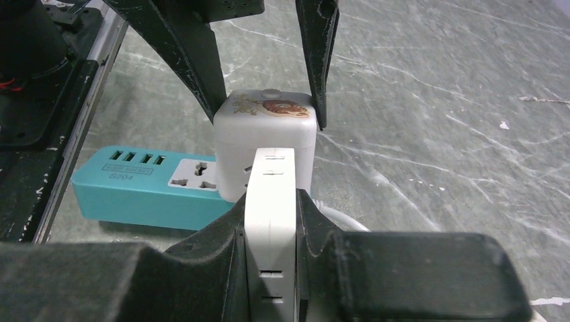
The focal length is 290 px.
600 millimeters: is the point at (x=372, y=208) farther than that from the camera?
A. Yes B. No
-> B.
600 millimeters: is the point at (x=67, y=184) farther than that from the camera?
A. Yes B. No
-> B.
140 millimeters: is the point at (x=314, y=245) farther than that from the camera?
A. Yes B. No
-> B.
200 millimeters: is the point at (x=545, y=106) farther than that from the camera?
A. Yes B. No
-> A.
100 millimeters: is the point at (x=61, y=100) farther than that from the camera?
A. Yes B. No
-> A.
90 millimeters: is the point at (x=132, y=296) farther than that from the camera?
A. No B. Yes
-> A.
